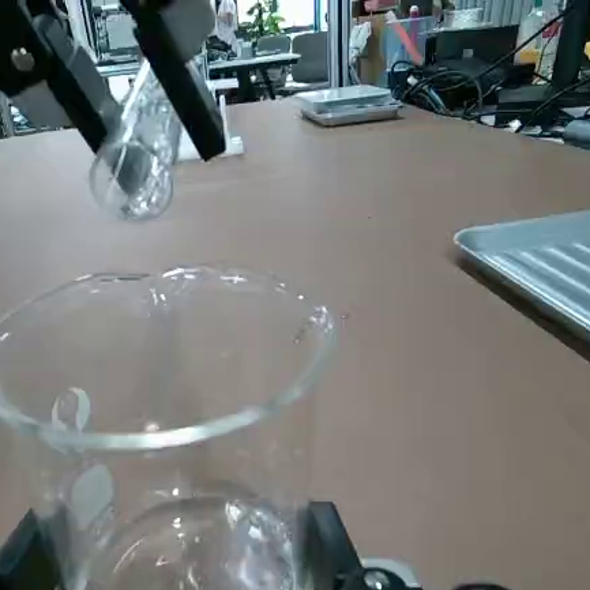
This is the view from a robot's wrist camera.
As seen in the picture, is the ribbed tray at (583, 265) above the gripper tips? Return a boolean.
True.
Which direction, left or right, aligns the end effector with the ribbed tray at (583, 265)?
Hmm, right.
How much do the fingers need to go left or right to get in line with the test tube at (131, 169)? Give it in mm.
It comes to 22mm left.
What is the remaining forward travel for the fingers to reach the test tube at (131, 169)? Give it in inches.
The test tube at (131, 169): 1.6in.
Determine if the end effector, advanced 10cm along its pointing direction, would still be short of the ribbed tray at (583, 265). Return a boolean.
True
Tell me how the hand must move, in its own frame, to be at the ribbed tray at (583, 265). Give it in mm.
Move 242mm right, 74mm up and 189mm forward.
